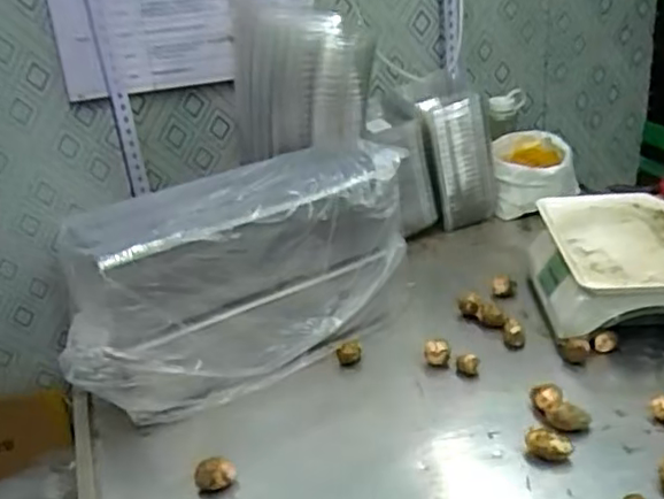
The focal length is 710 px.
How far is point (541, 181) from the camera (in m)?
1.42
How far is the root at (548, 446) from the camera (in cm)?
87.4
